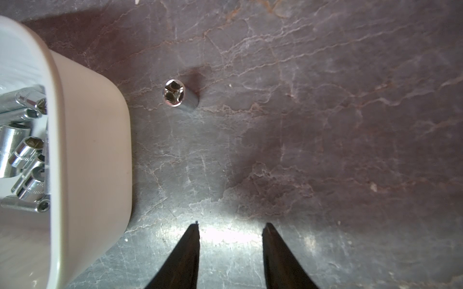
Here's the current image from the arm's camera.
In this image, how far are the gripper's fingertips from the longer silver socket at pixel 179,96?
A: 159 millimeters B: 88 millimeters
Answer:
B: 88 millimeters
